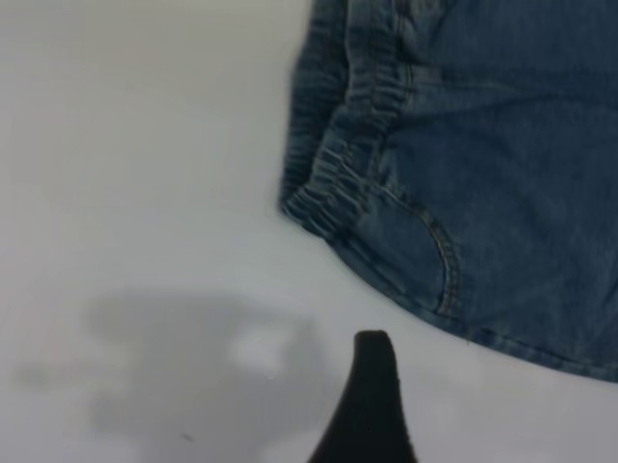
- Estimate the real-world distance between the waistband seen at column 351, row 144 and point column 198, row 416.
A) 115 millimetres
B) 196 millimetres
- B)
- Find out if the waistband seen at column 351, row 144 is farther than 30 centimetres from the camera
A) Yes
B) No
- A)
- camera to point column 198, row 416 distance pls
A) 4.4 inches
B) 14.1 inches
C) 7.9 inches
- B)
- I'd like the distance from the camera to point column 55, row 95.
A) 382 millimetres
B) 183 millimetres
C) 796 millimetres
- A)
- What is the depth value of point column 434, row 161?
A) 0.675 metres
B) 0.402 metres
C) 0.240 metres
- B)
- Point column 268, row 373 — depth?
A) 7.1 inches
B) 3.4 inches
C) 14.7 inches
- C)
